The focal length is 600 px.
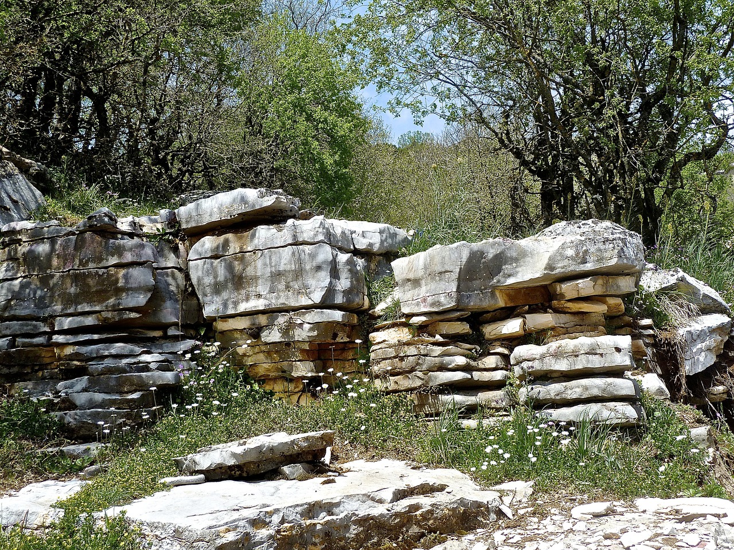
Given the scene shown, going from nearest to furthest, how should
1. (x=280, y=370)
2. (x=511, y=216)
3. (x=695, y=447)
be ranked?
1. (x=695, y=447)
2. (x=280, y=370)
3. (x=511, y=216)

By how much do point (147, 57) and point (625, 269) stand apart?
803 centimetres

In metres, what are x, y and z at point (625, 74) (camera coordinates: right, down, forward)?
(3.90, -3.03, 9.08)

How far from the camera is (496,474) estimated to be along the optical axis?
5012 millimetres

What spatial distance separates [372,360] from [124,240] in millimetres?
2989

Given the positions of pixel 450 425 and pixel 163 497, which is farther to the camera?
pixel 450 425

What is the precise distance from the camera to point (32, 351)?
6.29m

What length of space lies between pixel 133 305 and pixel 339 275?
7.22 feet

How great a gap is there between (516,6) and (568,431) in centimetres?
606

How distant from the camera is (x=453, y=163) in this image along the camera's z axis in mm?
12414

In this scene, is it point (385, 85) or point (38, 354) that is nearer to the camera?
point (38, 354)

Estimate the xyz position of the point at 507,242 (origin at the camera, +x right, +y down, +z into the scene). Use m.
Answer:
(1.44, -0.33, 6.17)

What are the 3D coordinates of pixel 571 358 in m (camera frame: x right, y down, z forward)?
(1.98, 0.81, 5.82)

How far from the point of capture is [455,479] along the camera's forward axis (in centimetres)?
485

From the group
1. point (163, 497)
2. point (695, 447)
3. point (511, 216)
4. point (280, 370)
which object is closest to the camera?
point (163, 497)

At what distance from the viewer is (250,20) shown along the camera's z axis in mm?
13750

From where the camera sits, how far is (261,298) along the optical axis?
664cm

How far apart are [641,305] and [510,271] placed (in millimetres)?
1955

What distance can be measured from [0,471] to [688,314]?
726cm

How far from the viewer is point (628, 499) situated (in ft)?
15.3

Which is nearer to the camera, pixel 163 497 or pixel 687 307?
pixel 163 497

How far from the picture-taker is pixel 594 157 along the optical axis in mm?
10086

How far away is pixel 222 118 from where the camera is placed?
1102 cm
